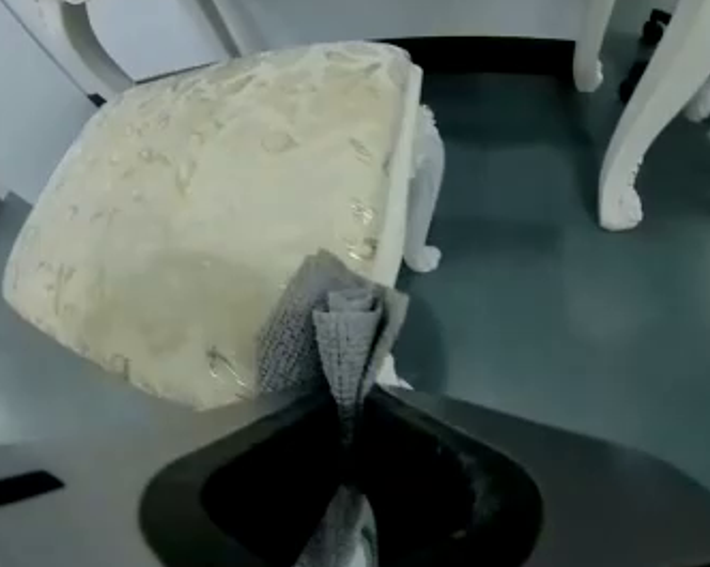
Input: How much farther away does the surface at (187, 33) sit than the grey cloth @ (330, 328)?
Output: Approx. 67.1 centimeters.
Input: Does the surface at (381, 46) lie farther from the camera than the surface at (462, 319)?
Output: No.
Input: How far is the surface at (202, 129) beyond the surface at (360, 354) as seen from the camera?
Output: Approx. 7.7 centimeters.
Input: In the actual world, the grey cloth @ (330, 328) is how far from the surface at (360, 354)?
Output: Approx. 1.3 centimeters.
Input: From the viewpoint of this shot, is the surface at (525, 349) under 90 centimeters away?
Output: Yes.
Input: What is the distance between the camera and the surface at (161, 195)?
Output: Approx. 17.1 centimeters.
